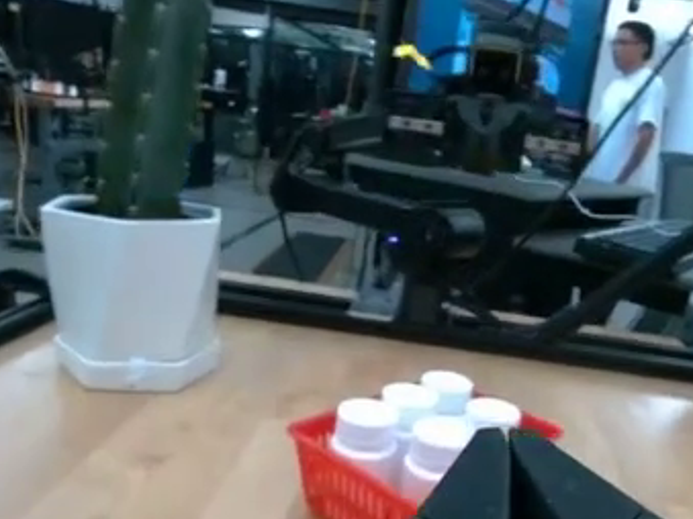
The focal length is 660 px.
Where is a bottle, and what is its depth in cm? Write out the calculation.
Pixel: (362, 442)
Endpoints: (330, 442), (395, 442)
Size in the image = 395 − 330 = 65 px
True size ≈ 3.9 cm
Depth = focal length × true size ÷ size in the image = 660 × 3.9 ÷ 65 = 39.6 cm
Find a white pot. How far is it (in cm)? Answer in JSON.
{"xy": [131, 266], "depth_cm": 49.9}
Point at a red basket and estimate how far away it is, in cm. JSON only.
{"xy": [354, 501], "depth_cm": 37.4}
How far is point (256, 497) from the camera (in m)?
0.422
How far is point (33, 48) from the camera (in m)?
4.138
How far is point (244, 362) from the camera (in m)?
0.623
